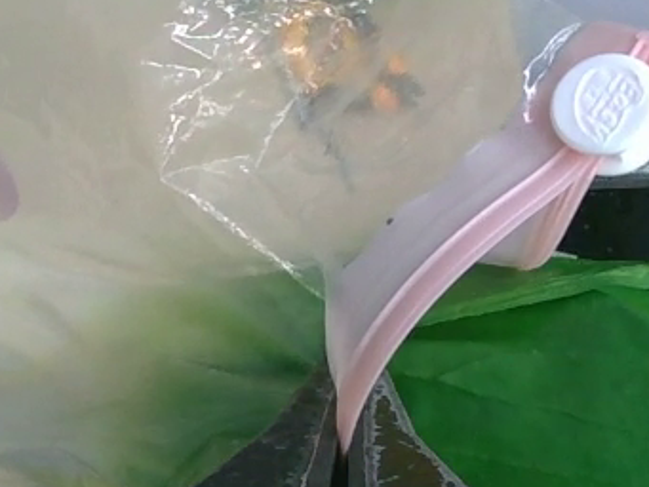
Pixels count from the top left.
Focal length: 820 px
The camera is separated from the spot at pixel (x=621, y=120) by 14 centimeters.
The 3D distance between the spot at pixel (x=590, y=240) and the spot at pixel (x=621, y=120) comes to 11 centimeters.
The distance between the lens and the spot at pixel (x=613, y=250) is 23 centimeters.
